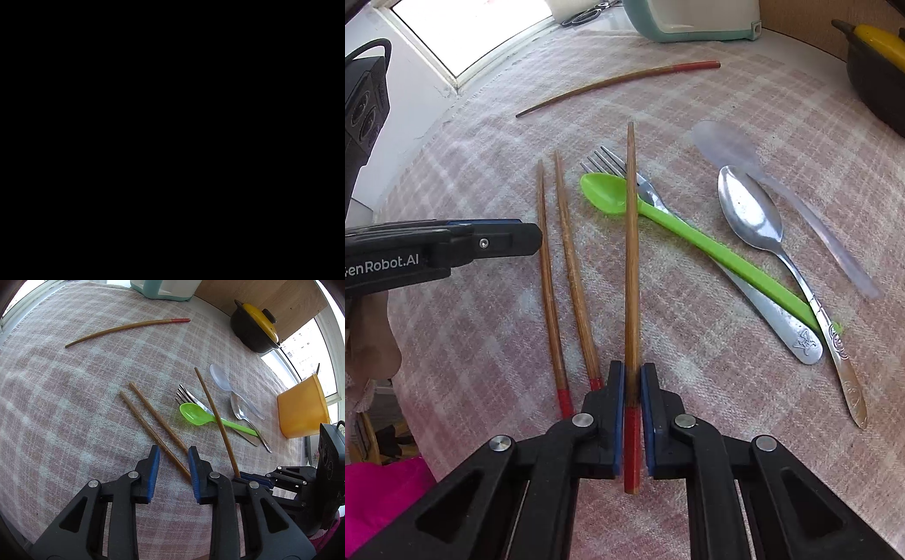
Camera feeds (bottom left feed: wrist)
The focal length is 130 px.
Q1. Give the depth of the pink plaid cloth at pixel <64, 401> relative to the camera. Tell me briefly.
A1. Close to 4.2 inches.

Q2. depth of pixel <217, 461>
Tell me briefly.
A2. Somewhere near 6.2 inches.

Q3. Tell me which of pixel <86, 342> and pixel <95, 482> is more distant from the lens. Tell me briefly.
A3. It would be pixel <86, 342>.

